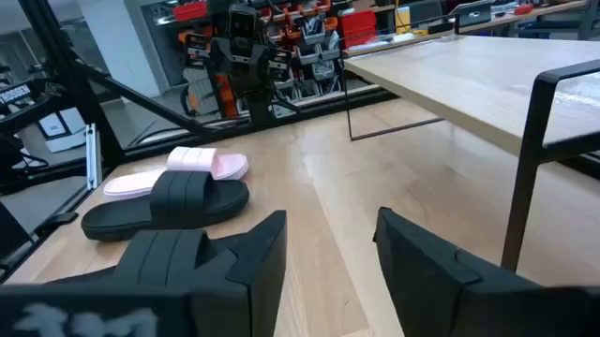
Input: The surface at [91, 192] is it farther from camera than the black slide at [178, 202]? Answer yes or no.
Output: yes
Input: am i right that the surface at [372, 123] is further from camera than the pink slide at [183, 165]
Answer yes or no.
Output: yes
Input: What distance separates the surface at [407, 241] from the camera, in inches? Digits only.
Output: 3.1
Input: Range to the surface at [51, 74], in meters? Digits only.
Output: 0.619
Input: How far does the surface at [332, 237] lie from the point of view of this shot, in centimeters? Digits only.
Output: 34.3
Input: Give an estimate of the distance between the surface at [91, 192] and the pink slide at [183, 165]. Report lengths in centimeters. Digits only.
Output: 27.3
